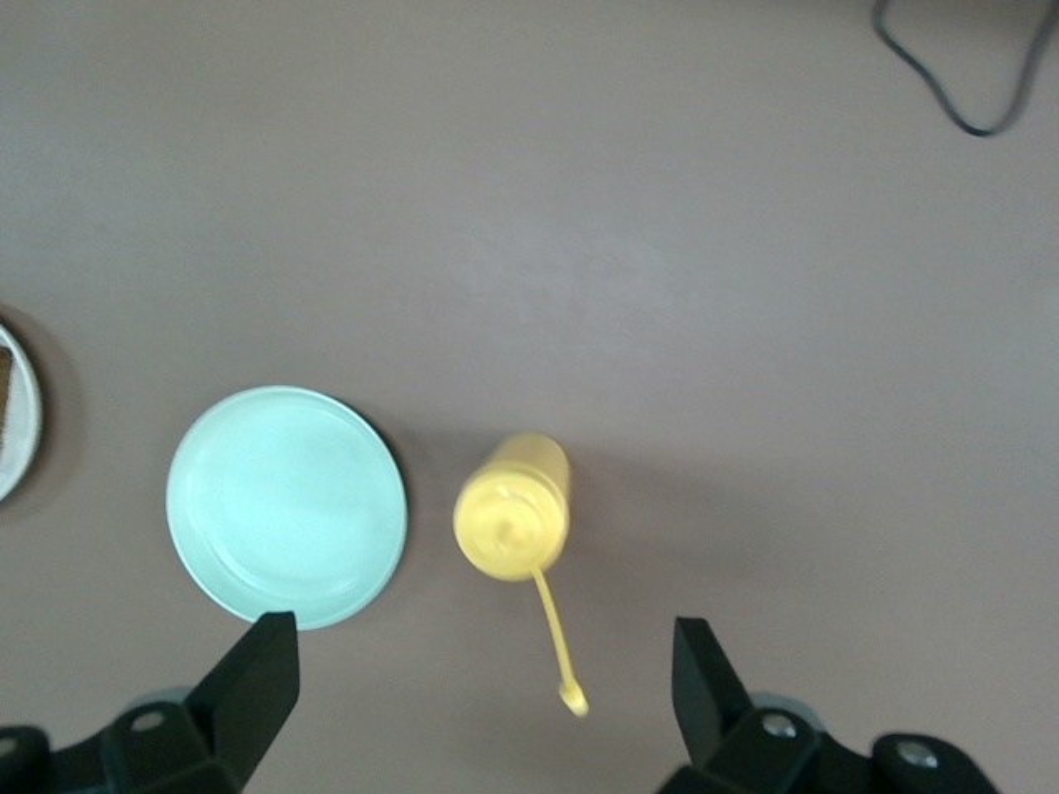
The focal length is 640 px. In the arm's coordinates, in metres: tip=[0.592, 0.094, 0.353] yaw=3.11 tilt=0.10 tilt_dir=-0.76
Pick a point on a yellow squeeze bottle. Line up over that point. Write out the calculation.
Yellow squeeze bottle: at (513, 511)
Spot straight below the gripper: (538, 491)
Error right in the image ≈ -0.014 m
Error up in the image ≈ -0.010 m
Image right, in the arm's axes = (cos(yaw), sin(yaw)) = (cos(3.11), sin(3.11)) = (-1.000, 0.032)
Image up, in the arm's axes = (-sin(yaw), cos(yaw)) = (-0.032, -1.000)
Move = error right × image right + error up × image up = -0.014 × (-1.000, 0.032) + (-0.010) × (-0.032, -1.000) = (0.014, 0.010) m
Target = tip + move = (0.592, 0.094) + (0.014, 0.010) = (0.606, 0.104) m
Length of the move = √(0.014² + 0.010²) = 0.017 m
Lined up already (within 0.02 m)? 0.017 < 0.02, so yes
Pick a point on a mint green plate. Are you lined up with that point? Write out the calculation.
Mint green plate: at (285, 495)
Spot straight below the gripper: (538, 491)
Error right in the image ≈ -0.221 m
Error up in the image ≈ -0.034 m
Image right, in the arm's axes = (cos(yaw), sin(yaw)) = (cos(3.11), sin(3.11)) = (-1.000, 0.032)
Image up, in the arm's axes = (-sin(yaw), cos(yaw)) = (-0.032, -1.000)
Move = error right × image right + error up × image up = -0.221 × (-1.000, 0.032) + (-0.034) × (-0.032, -1.000) = (0.222, 0.027) m
Target = tip + move = (0.592, 0.094) + (0.222, 0.027) = (0.814, 0.121) m
Length of the move = √(0.222² + 0.027²) = 0.224 m
Lined up (within 0.02 m)? 0.224 ≥ 0.02, so no
